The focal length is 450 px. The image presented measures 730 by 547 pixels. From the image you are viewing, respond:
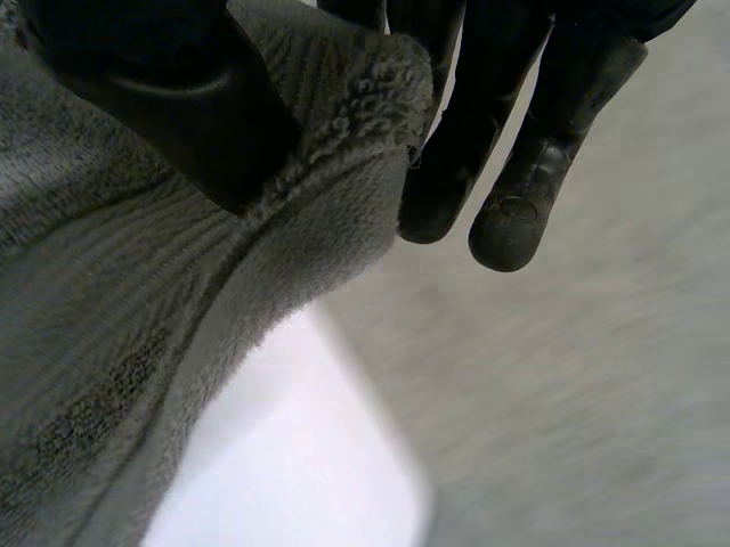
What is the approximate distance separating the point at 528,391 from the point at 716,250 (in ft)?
0.859

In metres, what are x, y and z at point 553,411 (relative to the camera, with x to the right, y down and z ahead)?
(0.244, 0.181, 0.567)

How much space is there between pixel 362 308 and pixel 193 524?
33.5cm

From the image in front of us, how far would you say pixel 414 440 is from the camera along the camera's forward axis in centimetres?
63.3

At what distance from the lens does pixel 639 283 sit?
0.509 metres

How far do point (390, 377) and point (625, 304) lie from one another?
0.308m

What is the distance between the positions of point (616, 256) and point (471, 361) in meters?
0.215

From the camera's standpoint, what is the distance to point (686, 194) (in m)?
0.478

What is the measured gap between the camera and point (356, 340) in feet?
2.079

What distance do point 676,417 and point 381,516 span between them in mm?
375

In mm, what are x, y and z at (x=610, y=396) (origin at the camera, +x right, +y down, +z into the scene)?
(303, 154, 541)

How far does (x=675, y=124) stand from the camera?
470mm

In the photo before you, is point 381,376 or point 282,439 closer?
point 282,439

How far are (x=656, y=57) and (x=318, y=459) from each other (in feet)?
1.874

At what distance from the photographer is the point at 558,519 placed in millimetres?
590

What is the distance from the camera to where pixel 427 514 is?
0.649 metres

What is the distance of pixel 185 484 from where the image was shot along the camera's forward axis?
0.367 meters

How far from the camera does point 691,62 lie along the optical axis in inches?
17.95

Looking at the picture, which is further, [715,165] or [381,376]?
[381,376]

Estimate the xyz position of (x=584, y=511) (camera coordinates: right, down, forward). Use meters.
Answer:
(0.290, 0.314, 0.578)

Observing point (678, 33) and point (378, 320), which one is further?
point (378, 320)
